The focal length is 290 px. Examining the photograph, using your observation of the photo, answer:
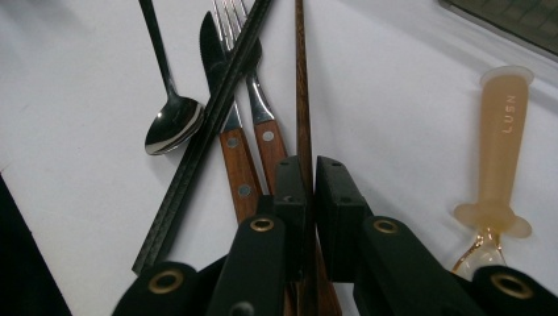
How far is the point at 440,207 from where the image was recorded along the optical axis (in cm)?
13.0

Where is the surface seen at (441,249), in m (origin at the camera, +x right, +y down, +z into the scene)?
(0.070, 0.039, 0.123)

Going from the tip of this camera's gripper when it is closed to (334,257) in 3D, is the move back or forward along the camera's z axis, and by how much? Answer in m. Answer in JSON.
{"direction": "back", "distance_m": 0.038}

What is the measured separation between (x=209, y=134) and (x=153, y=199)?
0.045 m

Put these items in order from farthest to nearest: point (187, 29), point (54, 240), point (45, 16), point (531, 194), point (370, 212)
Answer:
1. point (45, 16)
2. point (187, 29)
3. point (54, 240)
4. point (531, 194)
5. point (370, 212)

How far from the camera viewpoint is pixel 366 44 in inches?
6.88

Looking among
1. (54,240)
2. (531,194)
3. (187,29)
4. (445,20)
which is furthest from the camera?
(187,29)

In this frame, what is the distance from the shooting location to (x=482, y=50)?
16.2 centimetres

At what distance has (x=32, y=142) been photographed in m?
0.179

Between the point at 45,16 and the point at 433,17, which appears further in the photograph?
the point at 45,16

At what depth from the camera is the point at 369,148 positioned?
5.76 inches

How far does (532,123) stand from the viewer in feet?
0.465

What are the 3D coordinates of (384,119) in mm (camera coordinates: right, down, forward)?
(56, -21, 152)

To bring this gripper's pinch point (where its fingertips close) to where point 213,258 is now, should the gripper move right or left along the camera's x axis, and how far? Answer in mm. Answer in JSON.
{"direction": "left", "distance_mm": 39}

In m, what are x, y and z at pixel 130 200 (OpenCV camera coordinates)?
(-0.079, 0.023, 0.152)

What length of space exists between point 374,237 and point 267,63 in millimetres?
141

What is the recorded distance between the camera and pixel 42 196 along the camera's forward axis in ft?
0.528

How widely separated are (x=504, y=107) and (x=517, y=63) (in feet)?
0.157

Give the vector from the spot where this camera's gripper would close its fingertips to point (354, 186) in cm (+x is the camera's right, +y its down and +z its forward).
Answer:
(1.3, 0.1, -3.1)

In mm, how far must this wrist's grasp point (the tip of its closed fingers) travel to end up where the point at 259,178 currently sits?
38

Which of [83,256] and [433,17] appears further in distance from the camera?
[433,17]

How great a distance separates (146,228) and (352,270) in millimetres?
112

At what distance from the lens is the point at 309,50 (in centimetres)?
17.9

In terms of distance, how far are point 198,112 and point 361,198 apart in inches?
4.30

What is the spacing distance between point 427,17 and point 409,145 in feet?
0.299

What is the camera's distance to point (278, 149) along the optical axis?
5.52 inches
